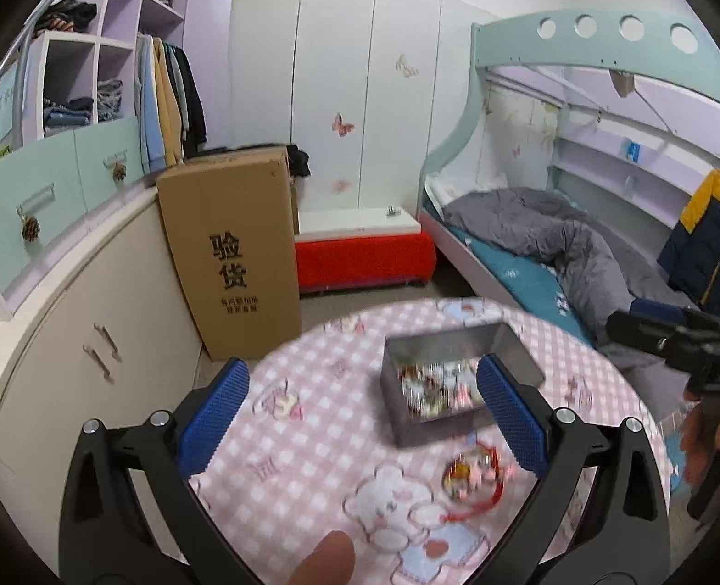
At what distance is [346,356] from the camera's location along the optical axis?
33.0 cm

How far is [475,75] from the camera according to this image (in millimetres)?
1194

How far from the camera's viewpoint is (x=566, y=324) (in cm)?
77.7

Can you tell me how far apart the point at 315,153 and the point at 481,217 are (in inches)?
36.64

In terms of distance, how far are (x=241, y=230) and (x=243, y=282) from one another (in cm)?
20.3

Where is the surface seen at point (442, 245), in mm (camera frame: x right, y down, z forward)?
(442, -251, 1460)

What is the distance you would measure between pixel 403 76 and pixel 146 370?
1.728 m

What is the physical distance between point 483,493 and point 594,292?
2.804 ft

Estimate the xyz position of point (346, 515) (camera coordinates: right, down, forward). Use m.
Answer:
(-0.012, 0.187, 0.182)

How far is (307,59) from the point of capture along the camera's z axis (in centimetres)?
105.3

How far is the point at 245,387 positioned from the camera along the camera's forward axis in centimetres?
11.1

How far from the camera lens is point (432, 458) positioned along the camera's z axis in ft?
0.745

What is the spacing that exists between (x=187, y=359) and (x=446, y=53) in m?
1.990

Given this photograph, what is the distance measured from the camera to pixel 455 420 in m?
0.211

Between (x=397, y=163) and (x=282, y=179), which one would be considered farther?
(x=397, y=163)

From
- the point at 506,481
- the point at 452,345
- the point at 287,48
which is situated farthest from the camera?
the point at 287,48

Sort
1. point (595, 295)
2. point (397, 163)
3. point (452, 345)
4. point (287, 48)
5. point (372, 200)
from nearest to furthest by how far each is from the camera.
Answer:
1. point (452, 345)
2. point (595, 295)
3. point (287, 48)
4. point (397, 163)
5. point (372, 200)

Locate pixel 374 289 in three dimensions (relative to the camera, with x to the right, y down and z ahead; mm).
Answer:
(81, -16, 1610)

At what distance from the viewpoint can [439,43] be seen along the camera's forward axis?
3.546 ft

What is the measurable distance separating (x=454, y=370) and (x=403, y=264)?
121.3 cm

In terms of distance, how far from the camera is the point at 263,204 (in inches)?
31.94

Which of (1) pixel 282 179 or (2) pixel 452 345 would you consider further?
(1) pixel 282 179

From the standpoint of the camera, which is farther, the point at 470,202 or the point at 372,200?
the point at 372,200
